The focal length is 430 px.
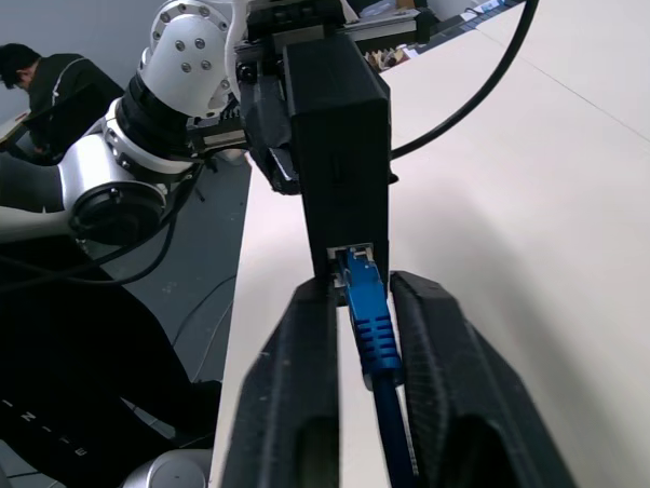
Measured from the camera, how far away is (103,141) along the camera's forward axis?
0.939 feet

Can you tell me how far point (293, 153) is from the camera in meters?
0.10

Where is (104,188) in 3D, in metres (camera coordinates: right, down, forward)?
(-0.145, -0.036, 0.277)

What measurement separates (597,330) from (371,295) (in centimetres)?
21.5

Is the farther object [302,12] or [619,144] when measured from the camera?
[619,144]

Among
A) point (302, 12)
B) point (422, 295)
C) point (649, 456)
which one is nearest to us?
point (422, 295)

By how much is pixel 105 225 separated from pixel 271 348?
0.854 ft

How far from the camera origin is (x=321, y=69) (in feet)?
0.33

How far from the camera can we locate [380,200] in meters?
0.10

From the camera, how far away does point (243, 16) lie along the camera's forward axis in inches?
5.86

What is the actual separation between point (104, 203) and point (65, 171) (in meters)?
0.04

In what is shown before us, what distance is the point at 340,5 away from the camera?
0.15 metres

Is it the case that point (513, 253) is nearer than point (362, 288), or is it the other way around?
point (362, 288)

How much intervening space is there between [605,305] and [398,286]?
228 mm

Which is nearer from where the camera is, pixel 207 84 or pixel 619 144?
pixel 207 84

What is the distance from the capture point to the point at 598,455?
0.20m

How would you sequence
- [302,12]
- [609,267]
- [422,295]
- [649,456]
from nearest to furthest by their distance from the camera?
[422,295] → [302,12] → [649,456] → [609,267]

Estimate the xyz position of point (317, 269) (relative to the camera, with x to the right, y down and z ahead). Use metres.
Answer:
(-0.002, 0.006, 0.107)

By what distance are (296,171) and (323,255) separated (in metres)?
0.02

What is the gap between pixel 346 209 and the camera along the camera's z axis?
3.89 inches

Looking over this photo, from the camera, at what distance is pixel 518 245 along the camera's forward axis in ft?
1.03

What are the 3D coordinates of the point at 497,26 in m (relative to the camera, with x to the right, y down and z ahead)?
(0.248, -0.313, 0.613)

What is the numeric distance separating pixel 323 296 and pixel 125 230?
25.8 centimetres
